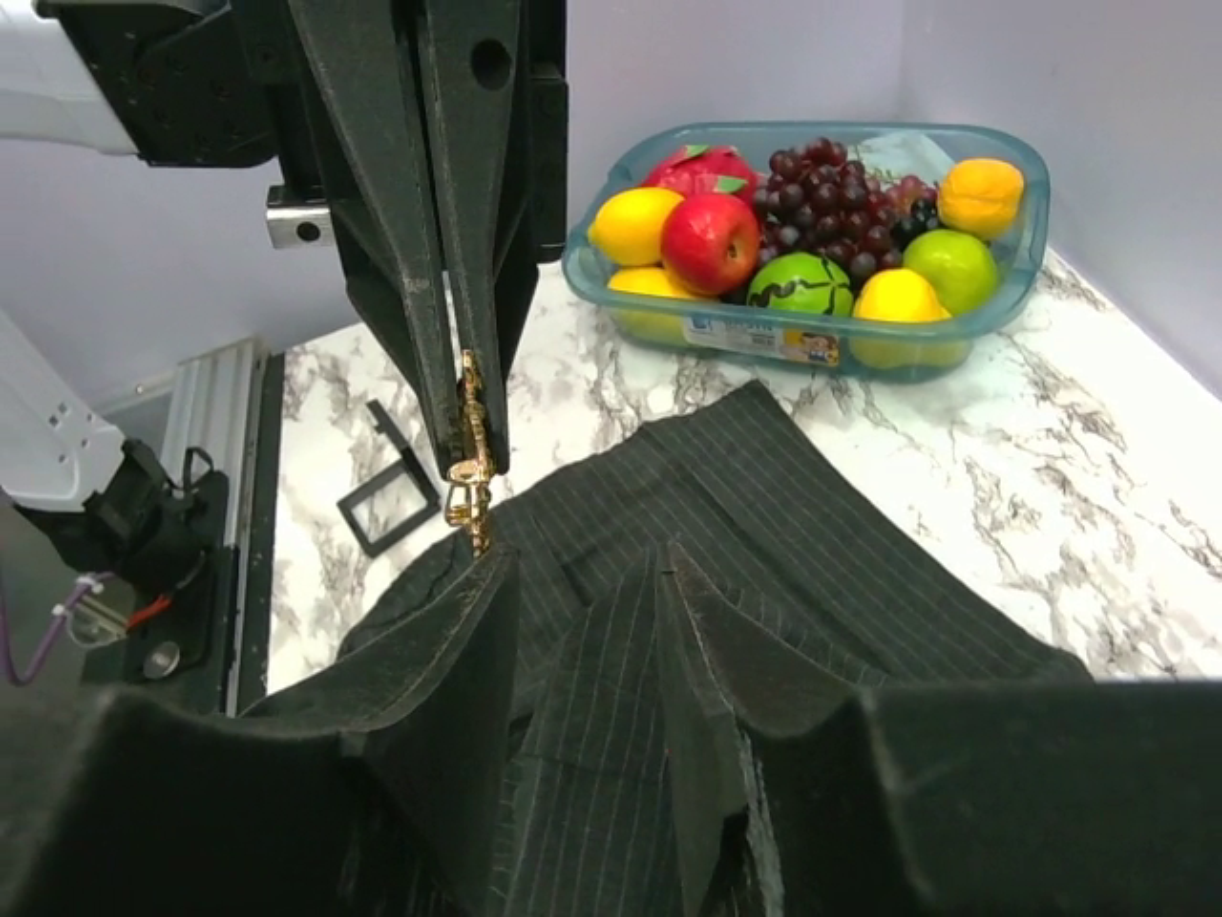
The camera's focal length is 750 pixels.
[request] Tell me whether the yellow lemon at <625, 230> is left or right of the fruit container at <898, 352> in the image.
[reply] left
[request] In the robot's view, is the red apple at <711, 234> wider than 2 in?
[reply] yes
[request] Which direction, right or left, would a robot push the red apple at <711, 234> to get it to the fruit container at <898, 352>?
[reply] right
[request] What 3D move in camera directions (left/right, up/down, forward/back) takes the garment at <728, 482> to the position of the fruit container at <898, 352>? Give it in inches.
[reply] right by 5 in, up by 4 in, back by 0 in
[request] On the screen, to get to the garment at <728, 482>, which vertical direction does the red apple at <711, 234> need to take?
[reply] down
